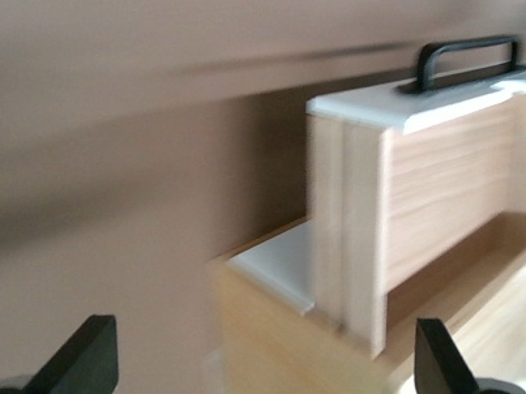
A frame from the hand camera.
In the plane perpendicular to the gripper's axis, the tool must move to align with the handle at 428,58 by 0.103 meters right and 0.101 meters up.
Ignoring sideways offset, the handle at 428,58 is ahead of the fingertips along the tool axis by 0.211 meters.
